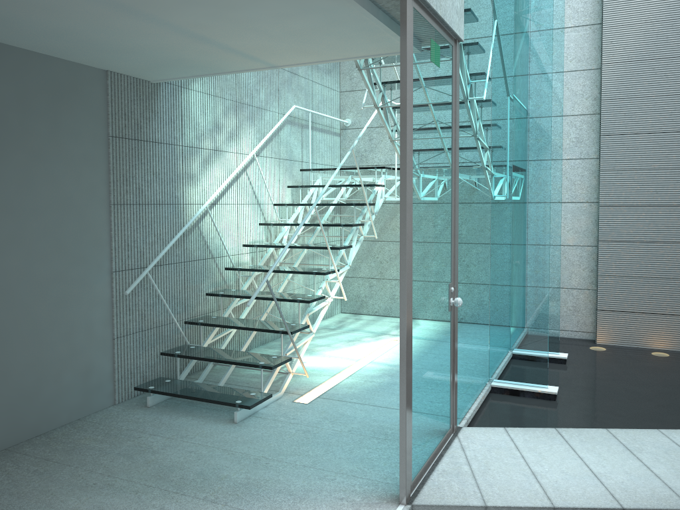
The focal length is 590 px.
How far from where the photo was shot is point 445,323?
2.92 metres

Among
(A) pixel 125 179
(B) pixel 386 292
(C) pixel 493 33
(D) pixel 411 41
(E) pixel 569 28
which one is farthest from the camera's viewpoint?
(B) pixel 386 292

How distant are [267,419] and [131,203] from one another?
1553 mm

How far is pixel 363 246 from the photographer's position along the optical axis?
638 centimetres

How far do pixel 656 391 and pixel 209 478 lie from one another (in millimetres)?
3029

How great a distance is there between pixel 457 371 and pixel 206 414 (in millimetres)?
1456

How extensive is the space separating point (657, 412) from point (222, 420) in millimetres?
2595

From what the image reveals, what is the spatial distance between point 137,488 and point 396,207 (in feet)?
13.8

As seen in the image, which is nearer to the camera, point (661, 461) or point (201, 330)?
point (661, 461)

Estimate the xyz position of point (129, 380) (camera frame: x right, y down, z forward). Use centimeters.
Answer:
(-131, 90, 366)

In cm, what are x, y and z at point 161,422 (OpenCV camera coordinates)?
(-100, 105, 328)

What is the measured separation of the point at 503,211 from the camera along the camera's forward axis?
391 centimetres

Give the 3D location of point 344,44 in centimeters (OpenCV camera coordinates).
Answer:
(2, -94, 292)

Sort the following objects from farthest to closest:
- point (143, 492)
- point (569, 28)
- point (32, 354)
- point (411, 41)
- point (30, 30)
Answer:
point (569, 28), point (32, 354), point (30, 30), point (143, 492), point (411, 41)

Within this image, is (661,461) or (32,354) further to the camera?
(32,354)

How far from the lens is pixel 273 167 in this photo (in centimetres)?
518

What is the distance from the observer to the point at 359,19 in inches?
99.6

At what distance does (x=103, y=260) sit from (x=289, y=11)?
191cm

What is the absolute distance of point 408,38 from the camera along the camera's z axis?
227 centimetres

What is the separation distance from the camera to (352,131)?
6.36m

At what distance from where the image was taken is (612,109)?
5.14 m

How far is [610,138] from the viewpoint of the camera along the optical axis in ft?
16.9

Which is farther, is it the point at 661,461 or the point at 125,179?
the point at 125,179
